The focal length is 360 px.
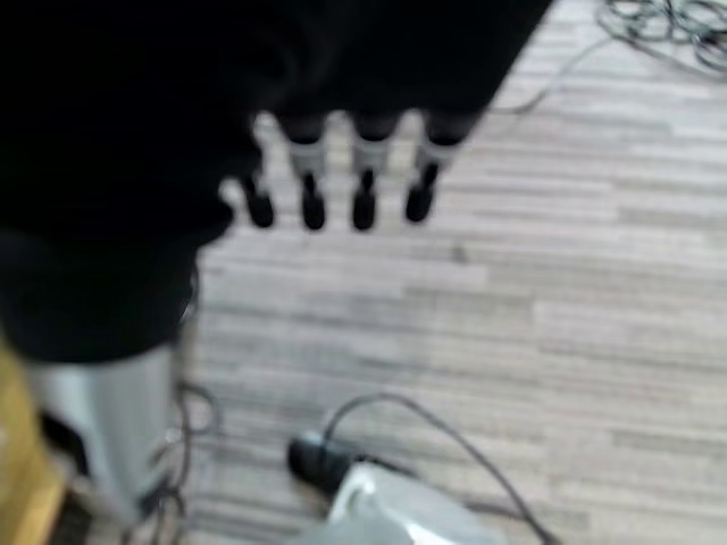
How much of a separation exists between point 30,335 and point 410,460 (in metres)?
0.503

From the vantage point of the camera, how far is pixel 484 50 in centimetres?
12.2

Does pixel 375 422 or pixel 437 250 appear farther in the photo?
pixel 437 250

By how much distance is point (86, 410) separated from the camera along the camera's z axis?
5.63 inches

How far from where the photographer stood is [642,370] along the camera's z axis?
0.544m

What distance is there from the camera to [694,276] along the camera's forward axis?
1.961 ft

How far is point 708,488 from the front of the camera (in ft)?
1.566

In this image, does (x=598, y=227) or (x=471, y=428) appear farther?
(x=598, y=227)

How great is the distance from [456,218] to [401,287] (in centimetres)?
17.7

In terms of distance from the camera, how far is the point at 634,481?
488 mm

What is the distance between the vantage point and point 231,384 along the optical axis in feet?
1.920

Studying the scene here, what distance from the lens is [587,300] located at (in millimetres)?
595

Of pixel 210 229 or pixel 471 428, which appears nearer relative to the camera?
pixel 210 229

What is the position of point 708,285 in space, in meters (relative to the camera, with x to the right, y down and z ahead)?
(0.598, -0.007, 0.589)

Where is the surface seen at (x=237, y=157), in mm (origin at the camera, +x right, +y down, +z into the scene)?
(-34, -42, 113)

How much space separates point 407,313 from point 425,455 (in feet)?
0.719

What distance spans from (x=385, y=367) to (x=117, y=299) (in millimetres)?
491
